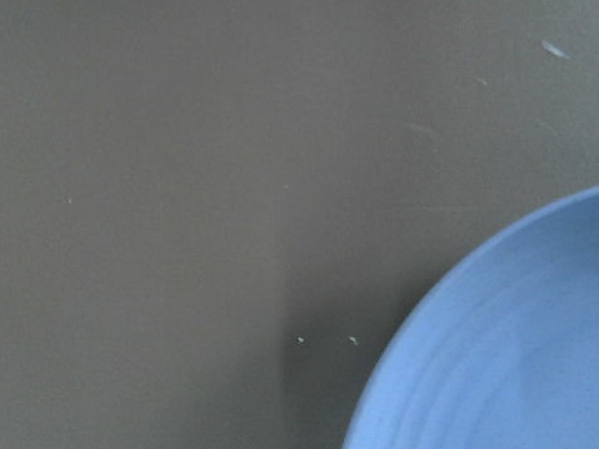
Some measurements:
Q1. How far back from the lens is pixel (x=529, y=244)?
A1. 17.8 cm.

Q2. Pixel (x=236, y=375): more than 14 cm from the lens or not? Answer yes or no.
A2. Yes.

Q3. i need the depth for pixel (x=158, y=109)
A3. 19.7 cm.

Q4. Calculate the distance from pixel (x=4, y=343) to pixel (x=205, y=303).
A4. 6.7 cm.

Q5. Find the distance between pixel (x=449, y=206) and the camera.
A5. 20.3 cm.

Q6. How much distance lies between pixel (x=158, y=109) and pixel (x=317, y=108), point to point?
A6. 5.4 cm.

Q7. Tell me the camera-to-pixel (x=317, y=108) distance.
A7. 20.1 cm.

